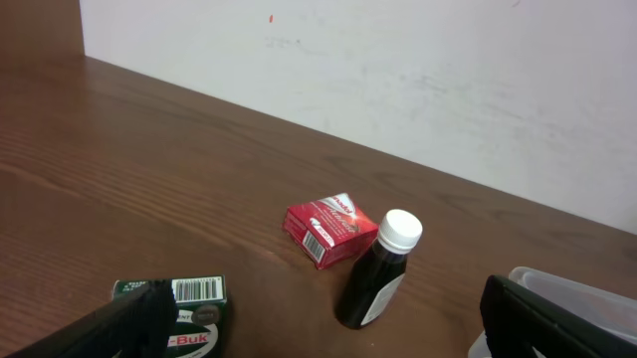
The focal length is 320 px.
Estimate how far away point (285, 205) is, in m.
0.41
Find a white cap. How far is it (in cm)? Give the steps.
Position in the image: (401, 227)
Edges: (390, 250), (408, 213)
Apparent size = √((408 - 390)² + (250 - 213)²) = 41 px
Real size ≈ 3.2 cm
Distance from the camera = focal length · real size / apparent size = 320 · 3.2 / 41 = 25.0 cm
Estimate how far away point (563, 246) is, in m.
0.51
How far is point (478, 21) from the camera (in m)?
0.50
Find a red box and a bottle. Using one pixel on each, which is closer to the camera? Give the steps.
Red box: at (330, 228), depth ≈ 33.4 cm
Bottle: at (376, 274), depth ≈ 25.6 cm
Comparison: 25.6 < 33.4
Closer: bottle
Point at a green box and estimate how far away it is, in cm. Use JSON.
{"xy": [195, 339], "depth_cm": 21.5}
